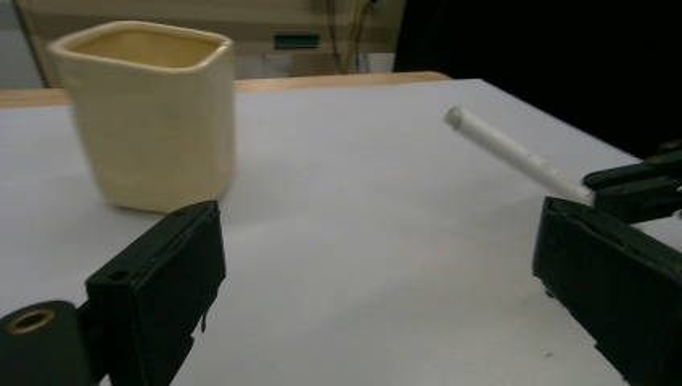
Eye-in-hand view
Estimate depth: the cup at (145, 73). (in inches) approximately 7.2 in
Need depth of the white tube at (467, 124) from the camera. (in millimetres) approximately 186 mm
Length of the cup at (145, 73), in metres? approximately 0.129 m
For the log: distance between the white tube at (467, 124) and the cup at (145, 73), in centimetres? approximately 17.2 cm
